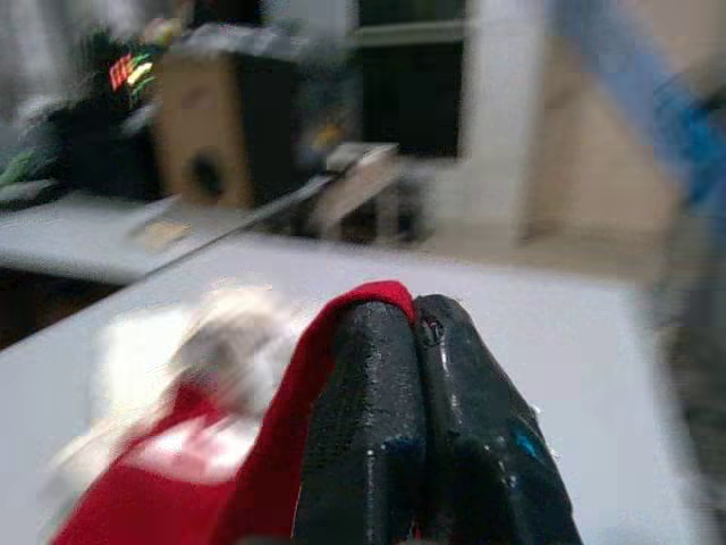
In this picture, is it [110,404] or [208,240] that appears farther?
[208,240]

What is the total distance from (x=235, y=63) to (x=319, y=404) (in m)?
0.981

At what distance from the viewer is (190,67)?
0.956 metres

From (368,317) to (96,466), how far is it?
1.149 ft

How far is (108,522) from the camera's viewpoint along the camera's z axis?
0.254 meters

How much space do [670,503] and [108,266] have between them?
83.7 cm

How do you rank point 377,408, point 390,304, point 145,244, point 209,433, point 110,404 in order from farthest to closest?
point 145,244, point 110,404, point 209,433, point 390,304, point 377,408

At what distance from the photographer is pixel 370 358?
0.066 meters

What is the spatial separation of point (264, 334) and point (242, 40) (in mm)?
770

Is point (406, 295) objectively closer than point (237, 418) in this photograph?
Yes

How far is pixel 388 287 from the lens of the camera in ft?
0.303

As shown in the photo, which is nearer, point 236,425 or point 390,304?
point 390,304

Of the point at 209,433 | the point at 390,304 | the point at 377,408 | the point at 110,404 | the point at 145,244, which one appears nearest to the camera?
the point at 377,408

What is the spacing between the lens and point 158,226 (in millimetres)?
910

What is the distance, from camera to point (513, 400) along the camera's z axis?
65 millimetres

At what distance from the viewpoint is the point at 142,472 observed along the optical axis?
273 mm

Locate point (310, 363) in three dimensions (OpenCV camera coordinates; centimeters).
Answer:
(-1.0, 1.7, 8.9)

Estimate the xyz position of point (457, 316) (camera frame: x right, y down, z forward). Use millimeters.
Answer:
(18, 8, 85)

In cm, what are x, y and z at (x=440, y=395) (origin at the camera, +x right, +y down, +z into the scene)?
(1.1, 1.7, 6.4)

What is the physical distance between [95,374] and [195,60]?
2.305 ft

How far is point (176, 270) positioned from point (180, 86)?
0.450 metres

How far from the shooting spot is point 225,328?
377 millimetres

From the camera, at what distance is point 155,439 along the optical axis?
0.297 m
